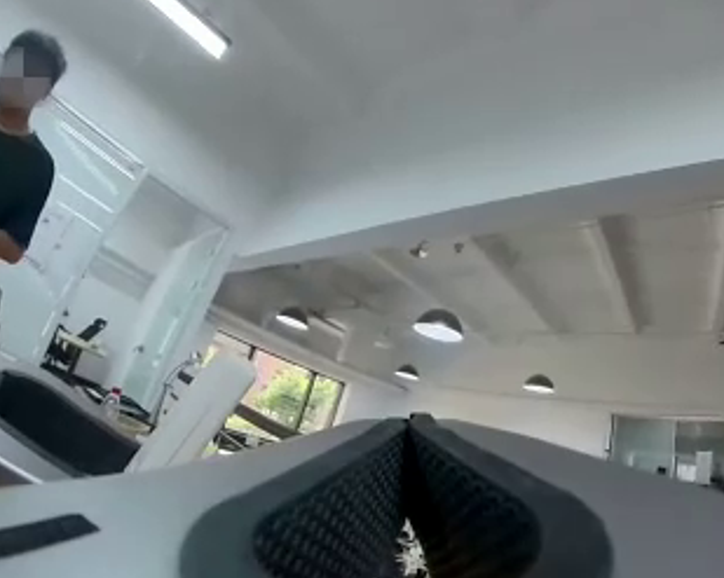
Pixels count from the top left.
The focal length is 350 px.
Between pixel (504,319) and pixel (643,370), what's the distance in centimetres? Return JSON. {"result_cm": 212}
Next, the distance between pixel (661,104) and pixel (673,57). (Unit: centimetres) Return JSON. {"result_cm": 33}
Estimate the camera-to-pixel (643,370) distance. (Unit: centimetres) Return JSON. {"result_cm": 400}
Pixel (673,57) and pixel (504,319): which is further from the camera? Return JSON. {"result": "pixel (504,319)"}
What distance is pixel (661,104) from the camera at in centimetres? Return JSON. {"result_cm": 96}
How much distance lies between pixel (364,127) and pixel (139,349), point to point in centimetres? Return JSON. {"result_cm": 324}
